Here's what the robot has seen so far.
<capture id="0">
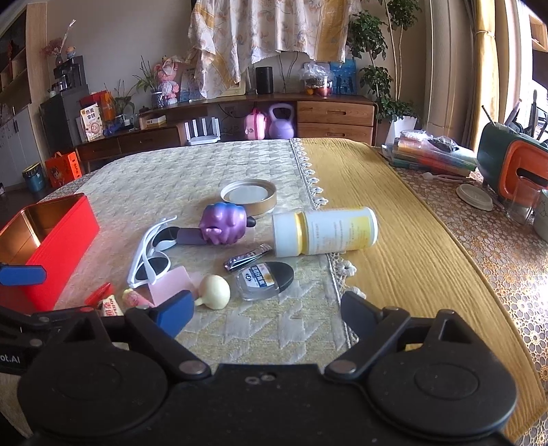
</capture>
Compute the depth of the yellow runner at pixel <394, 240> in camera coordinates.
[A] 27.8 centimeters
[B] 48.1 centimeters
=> A
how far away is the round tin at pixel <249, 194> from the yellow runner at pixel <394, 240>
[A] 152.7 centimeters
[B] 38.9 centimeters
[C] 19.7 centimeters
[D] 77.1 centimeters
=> C
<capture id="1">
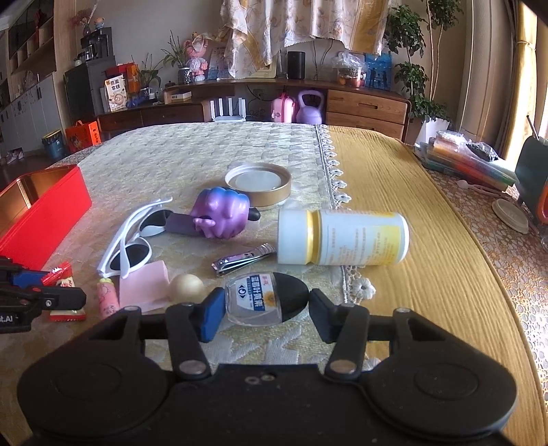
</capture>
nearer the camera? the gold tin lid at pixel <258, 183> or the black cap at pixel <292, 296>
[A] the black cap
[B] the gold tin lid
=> A
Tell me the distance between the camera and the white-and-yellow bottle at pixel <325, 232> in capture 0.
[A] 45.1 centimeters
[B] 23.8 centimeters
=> B
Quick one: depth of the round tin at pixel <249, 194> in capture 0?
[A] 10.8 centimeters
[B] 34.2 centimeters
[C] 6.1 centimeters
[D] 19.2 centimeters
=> B
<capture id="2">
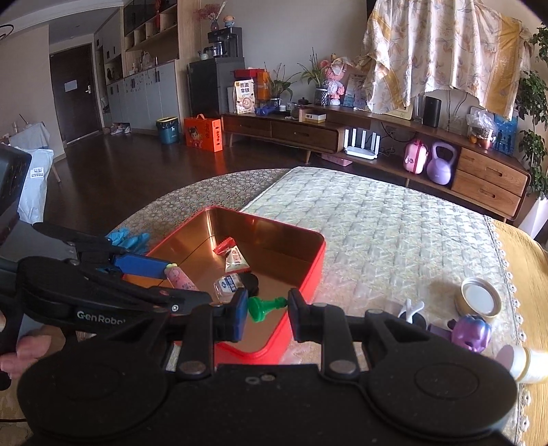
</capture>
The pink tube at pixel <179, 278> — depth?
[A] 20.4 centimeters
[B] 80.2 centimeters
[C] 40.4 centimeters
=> A
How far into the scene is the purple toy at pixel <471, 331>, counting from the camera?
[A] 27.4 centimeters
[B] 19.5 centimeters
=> B
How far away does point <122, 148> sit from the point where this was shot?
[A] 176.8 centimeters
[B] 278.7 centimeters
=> B
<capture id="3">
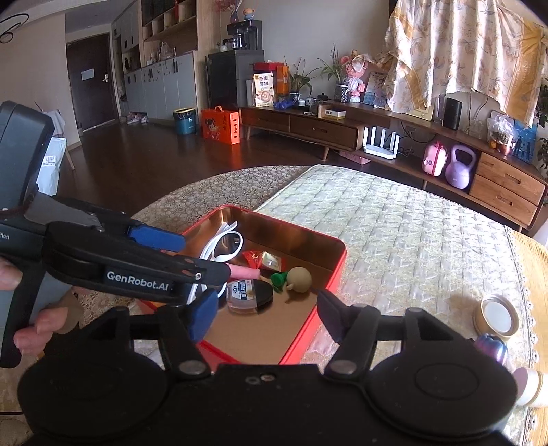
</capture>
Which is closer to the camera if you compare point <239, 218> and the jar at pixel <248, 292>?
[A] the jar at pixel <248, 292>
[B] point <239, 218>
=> A
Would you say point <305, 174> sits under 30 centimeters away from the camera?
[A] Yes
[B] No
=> B
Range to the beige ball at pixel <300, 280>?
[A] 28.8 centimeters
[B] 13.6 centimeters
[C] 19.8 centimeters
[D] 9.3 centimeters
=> A
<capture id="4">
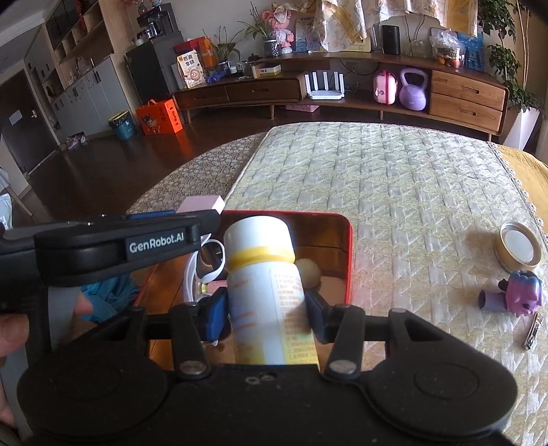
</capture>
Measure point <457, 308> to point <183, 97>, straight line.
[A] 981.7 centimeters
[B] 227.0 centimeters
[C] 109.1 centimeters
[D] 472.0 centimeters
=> B
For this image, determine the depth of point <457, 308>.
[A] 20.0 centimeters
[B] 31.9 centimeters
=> A
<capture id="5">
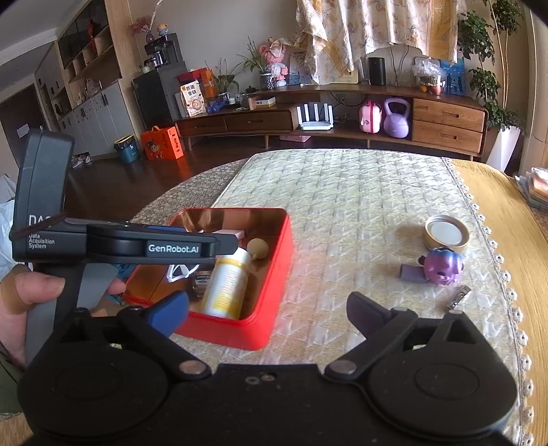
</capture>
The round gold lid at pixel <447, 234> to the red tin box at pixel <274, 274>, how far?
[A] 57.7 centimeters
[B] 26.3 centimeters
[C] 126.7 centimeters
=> B
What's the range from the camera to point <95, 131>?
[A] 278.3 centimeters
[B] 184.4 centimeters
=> A
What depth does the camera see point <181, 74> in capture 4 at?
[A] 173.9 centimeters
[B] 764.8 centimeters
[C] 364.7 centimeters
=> A
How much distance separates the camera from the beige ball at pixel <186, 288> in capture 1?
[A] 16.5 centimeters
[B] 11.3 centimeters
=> A
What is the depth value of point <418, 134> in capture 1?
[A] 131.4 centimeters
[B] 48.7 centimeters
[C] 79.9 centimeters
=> A
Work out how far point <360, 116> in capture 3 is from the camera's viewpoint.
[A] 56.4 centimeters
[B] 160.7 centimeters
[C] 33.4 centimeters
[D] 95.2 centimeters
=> B
